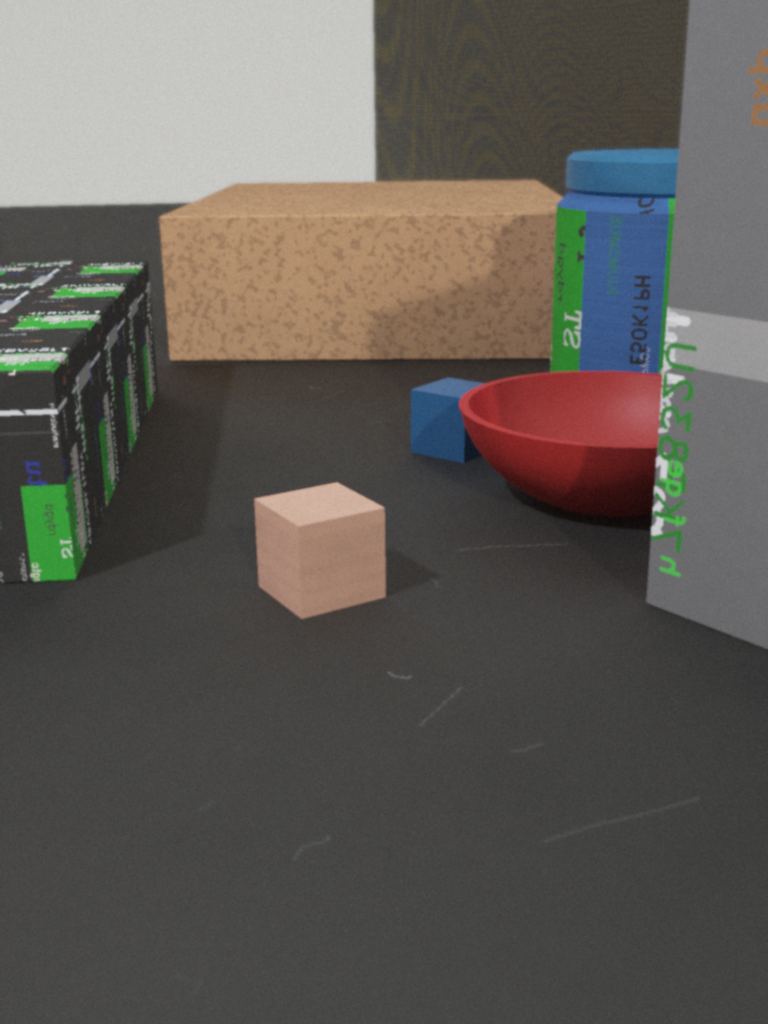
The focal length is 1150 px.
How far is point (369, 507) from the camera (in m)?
0.30
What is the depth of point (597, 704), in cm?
24.9
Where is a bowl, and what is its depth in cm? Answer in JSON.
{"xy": [576, 419], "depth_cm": 41.1}
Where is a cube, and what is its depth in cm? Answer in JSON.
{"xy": [441, 421], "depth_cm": 41.7}
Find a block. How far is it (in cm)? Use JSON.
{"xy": [320, 548], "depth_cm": 28.8}
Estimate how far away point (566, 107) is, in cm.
468.5
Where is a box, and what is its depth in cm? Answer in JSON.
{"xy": [362, 271], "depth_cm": 56.6}
